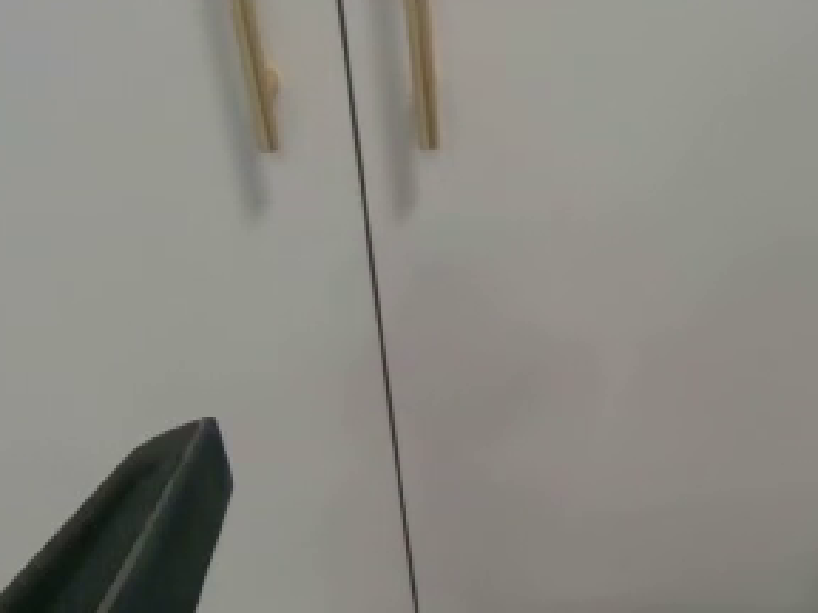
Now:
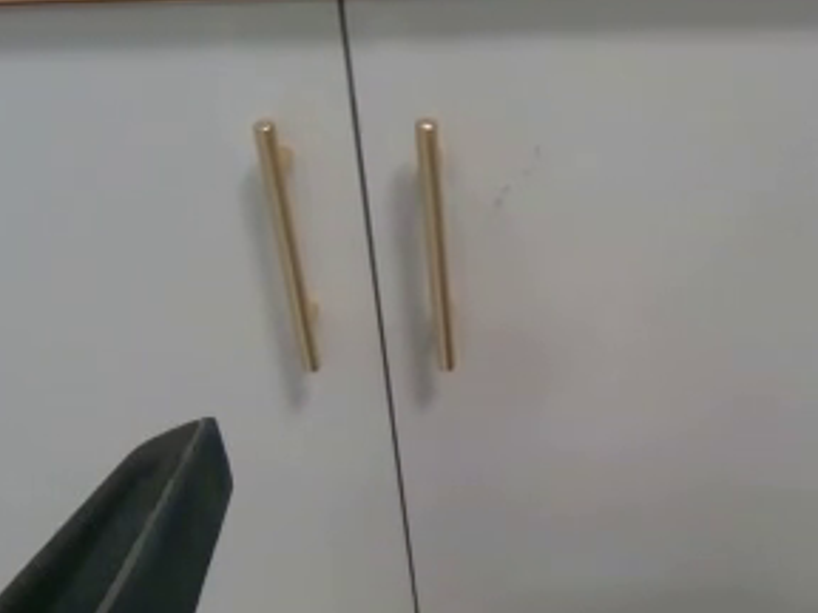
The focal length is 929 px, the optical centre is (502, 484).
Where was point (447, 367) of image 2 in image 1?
[430, 148]
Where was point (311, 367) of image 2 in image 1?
[268, 147]
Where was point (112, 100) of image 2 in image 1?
out of view
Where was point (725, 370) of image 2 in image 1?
[749, 169]
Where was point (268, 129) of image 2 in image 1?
out of view
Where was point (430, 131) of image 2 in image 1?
out of view
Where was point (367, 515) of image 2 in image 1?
[342, 358]
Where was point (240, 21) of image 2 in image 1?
out of view
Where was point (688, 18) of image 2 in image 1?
out of view
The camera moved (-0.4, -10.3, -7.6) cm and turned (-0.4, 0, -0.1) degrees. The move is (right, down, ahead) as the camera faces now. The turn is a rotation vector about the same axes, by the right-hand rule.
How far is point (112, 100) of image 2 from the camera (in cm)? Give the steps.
Same point in image 1: out of view, so can't triangulate
Estimated depth ~ 45.8 cm
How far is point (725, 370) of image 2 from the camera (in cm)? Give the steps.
Same point in image 1: (749, 169)
Lens distortion: small
Without the rotation = (749, 169) rotated by (0.4, 0, 0.1) degrees = (750, 162)
Shift in y = 162 - 370 = -208 px
Pixels from centre = 162 - 484 = -322 px
Depth = (focal length * move down - pixels from centre * move ahead) / shift = (929 * (-10.3) - (-322) * (-7.6)) / (-208) = (-9568.7 - 2447.2) / (-208) = -12015.9 / (-208) = 57.8 cm
